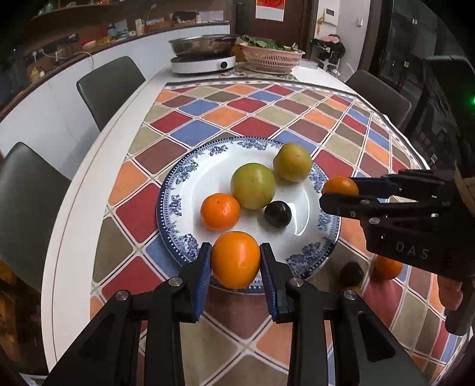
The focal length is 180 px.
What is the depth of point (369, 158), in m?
0.28
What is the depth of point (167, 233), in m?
0.18
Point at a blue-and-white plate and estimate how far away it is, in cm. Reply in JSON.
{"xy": [175, 205], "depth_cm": 20.0}
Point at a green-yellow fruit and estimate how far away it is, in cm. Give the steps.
Position in the image: (253, 186)
Edge pixels: (239, 167), (268, 203)
Size in pixels = sqrt((268 - 239)**2 + (203 - 167)**2) = 46 px
Actual size ~ 4.8 cm
Distance from the camera = focal length * actual size / size in pixels = 180 * 4.8 / 46 = 18.8 cm
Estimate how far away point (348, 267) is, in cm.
15.2
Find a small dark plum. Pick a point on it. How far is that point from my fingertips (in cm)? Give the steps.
Where the fingertips would meet: at (235, 249), depth ~ 13.1 cm
Small dark plum: at (277, 213), depth ~ 18.1 cm
Ahead = object depth - fingertip depth = 18.1 - 13.1 = 5.0 cm
Right of the fingertips ~ 4.3 cm
Down from the fingertips ~ -2.3 cm
Straight-line distance = sqrt(ahead**2 + right**2 + down**2) = sqrt(5.0**2 + 4.3**2 + (-2.3)**2) = 7.0 cm
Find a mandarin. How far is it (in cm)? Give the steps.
Position in the image: (220, 211)
Edge pixels: (200, 212), (240, 212)
Size in pixels = 240 - 200 = 40 px
Actual size ~ 3.9 cm
Distance from the camera = focal length * actual size / size in pixels = 180 * 3.9 / 40 = 17.6 cm
